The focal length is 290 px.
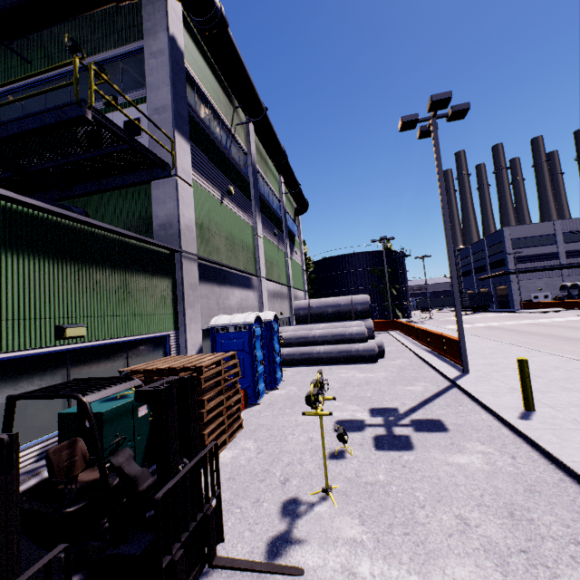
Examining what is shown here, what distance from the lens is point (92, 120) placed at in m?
6.57

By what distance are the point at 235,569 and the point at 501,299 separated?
226ft

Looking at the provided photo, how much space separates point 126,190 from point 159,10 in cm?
621

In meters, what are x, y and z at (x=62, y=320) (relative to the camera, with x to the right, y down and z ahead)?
(-4.29, 0.57, 5.46)

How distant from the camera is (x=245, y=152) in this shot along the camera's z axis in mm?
17266

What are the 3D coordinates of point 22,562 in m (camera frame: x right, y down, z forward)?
(-2.71, 2.76, 2.94)

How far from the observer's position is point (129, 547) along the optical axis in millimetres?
2746

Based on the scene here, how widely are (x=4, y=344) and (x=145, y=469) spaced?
326cm

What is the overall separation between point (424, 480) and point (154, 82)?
1312 centimetres

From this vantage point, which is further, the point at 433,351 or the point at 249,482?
the point at 433,351

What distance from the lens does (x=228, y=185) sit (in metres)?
14.1

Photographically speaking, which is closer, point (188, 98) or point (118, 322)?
point (118, 322)

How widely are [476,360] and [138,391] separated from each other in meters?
13.6

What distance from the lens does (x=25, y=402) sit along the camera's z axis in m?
4.85

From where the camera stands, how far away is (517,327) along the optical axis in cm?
2533

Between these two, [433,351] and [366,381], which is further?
[433,351]

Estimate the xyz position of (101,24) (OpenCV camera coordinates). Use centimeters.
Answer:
(-695, -978, 1066)

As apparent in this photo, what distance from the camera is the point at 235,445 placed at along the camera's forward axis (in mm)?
6539

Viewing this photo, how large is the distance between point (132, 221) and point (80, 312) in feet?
16.5

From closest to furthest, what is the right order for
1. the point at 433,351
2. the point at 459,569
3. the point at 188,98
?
the point at 459,569 → the point at 188,98 → the point at 433,351

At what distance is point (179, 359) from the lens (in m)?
7.16

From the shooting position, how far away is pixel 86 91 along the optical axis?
10789 millimetres

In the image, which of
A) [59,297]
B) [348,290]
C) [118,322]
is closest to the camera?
[59,297]
